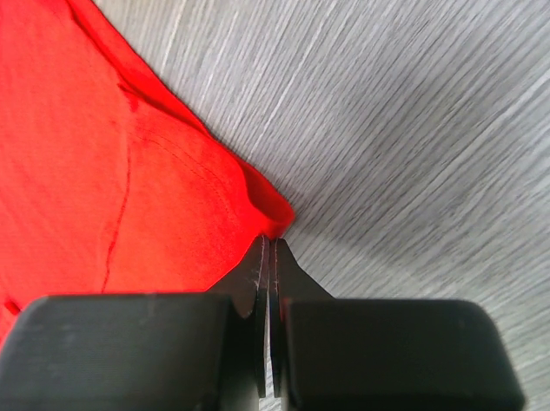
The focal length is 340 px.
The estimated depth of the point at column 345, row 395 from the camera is 3 cm.
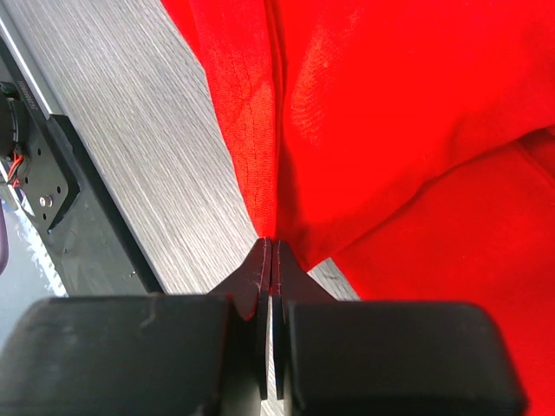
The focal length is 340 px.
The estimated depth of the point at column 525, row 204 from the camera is 11 cm.
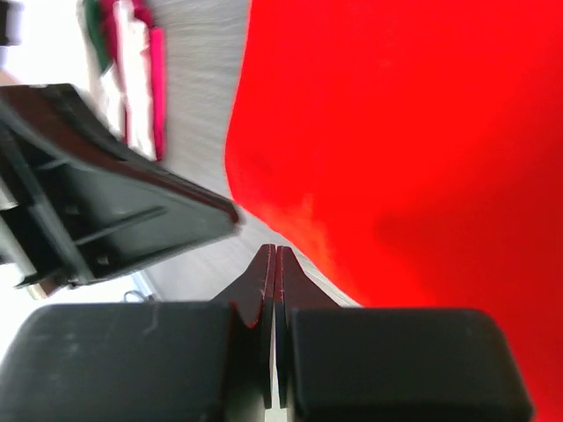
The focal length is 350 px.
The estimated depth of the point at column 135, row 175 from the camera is 17 cm.
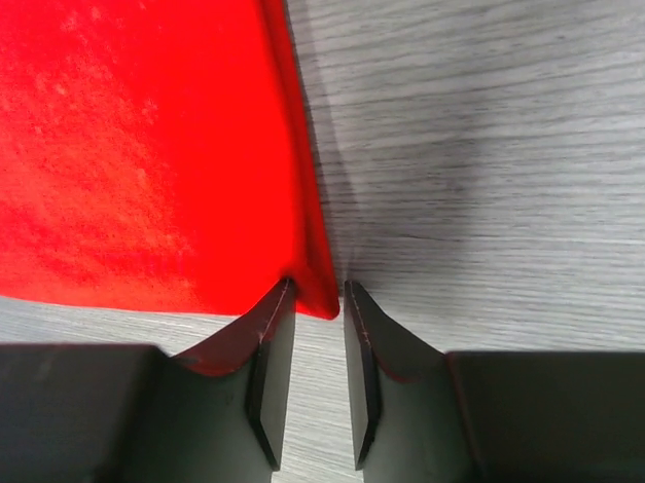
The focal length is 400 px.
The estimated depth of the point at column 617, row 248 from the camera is 11 cm.
